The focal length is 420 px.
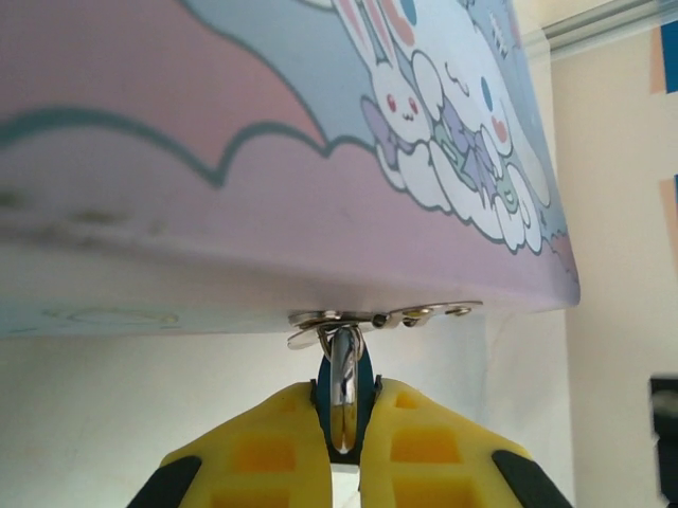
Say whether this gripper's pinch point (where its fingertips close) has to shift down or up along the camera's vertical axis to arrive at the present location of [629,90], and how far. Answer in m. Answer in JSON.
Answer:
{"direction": "up", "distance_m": 0.260}

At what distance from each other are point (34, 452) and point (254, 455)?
6.5 centimetres

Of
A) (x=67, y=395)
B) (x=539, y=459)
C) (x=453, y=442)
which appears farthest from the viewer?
(x=539, y=459)

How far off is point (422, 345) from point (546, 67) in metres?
0.513

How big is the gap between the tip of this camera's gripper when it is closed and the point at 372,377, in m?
0.014

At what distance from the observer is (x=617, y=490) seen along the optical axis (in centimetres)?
51.5

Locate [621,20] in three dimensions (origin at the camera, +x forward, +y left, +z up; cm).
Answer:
(57.4, -39.2, 32.4)

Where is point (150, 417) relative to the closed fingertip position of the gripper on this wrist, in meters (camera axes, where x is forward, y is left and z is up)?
(0.021, 0.054, -0.011)

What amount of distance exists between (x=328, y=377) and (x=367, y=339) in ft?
0.379

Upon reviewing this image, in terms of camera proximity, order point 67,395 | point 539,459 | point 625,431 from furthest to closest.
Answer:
point 625,431 → point 539,459 → point 67,395

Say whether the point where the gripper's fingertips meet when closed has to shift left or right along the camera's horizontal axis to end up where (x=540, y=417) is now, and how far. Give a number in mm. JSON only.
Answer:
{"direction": "right", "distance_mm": 198}

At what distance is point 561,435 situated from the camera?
1.545 feet

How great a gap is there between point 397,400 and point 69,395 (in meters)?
0.079

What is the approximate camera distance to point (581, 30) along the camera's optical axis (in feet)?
1.971

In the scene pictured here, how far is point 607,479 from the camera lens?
1.710 ft

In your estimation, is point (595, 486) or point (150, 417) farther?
point (595, 486)

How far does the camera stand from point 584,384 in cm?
54.8

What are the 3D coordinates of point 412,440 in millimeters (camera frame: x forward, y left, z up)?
(70, -12, -32)

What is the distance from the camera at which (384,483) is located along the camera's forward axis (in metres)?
0.056

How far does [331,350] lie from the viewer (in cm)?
8.2

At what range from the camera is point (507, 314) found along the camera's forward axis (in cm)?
35.9

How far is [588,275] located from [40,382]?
2.039ft

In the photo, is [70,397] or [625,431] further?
[625,431]

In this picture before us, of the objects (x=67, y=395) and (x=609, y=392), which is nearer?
(x=67, y=395)

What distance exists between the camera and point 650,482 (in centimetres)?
49.6

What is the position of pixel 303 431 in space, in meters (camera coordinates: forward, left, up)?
(0.070, 0.006, -0.030)
